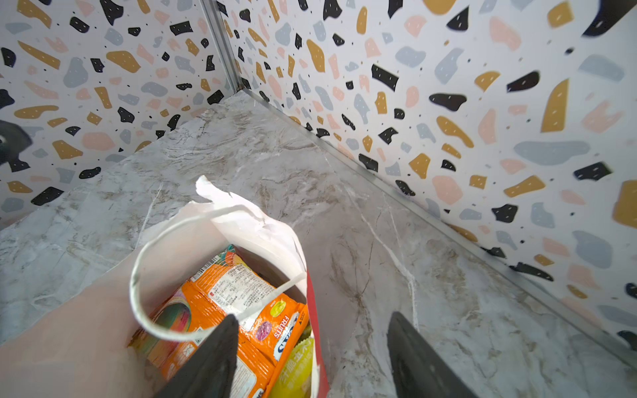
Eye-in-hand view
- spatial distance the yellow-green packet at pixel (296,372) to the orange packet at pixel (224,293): 102 millimetres
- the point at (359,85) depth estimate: 427 millimetres
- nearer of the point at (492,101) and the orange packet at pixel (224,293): The orange packet at pixel (224,293)
